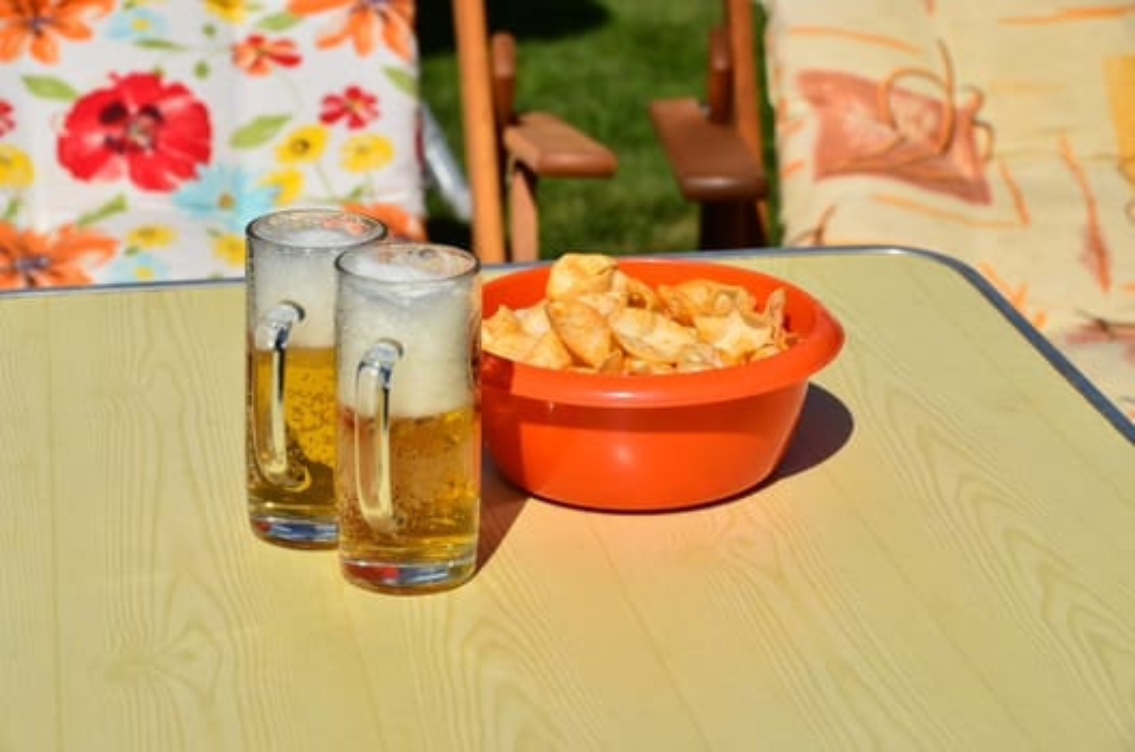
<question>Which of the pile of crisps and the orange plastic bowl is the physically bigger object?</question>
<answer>orange plastic bowl</answer>
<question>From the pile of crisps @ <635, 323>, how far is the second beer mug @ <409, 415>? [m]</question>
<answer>0.18</answer>
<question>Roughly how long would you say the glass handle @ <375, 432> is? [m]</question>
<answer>0.09</answer>
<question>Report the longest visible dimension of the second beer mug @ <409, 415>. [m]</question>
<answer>0.16</answer>
